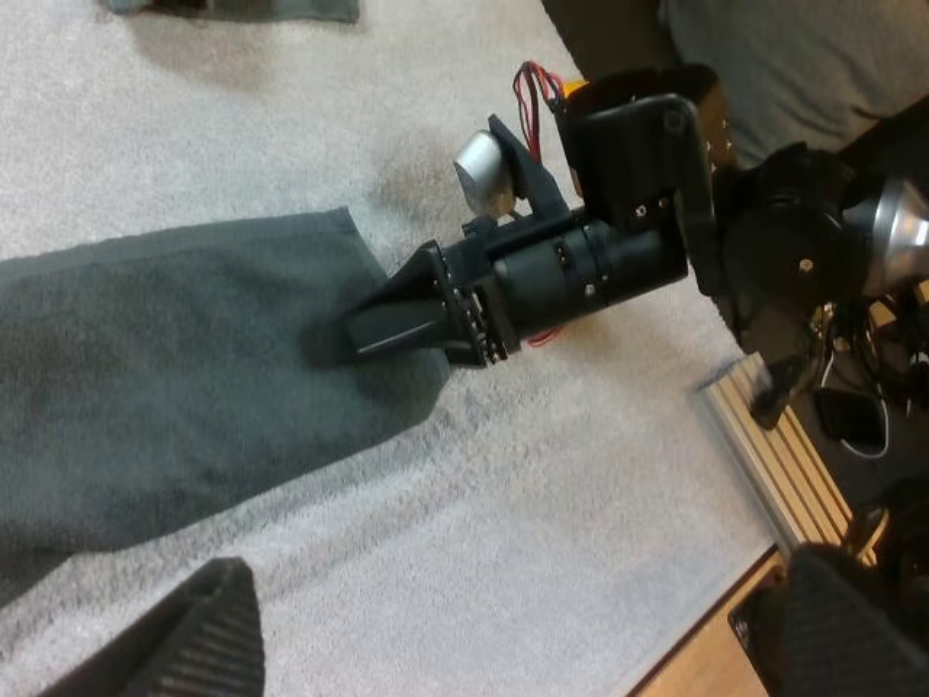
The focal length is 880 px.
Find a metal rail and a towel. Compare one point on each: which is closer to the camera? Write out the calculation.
Metal rail: at (784, 463), depth ≈ 66.5 cm
Towel: at (174, 363), depth ≈ 43.5 cm
Compare the depths: 43.5 < 66.5
Answer: towel
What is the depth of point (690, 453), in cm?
63.7
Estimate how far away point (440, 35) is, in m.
0.643
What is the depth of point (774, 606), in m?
0.614
